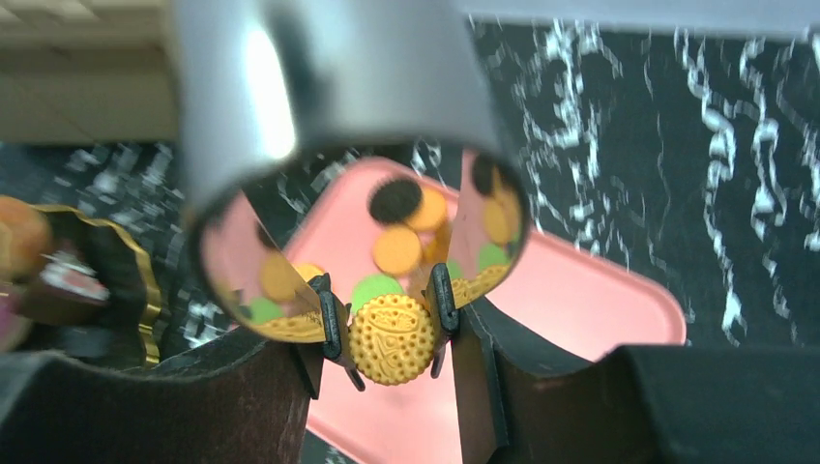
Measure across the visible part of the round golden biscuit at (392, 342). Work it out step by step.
Real size ~ 2.4 cm
Opposite edges: (392, 295), (392, 385)
Size in the image = 385 - 295 = 90 px
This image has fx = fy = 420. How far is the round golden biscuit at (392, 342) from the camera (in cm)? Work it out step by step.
Depth = focal length * real size / size in the image = 420 * 2.4 / 90 = 11.2 cm
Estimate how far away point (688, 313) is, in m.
0.328
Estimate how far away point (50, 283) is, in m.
0.311
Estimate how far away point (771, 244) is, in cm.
34.5
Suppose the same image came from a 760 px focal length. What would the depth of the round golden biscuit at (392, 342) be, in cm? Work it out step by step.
Depth = focal length * real size / size in the image = 760 * 2.4 / 90 = 20.3 cm
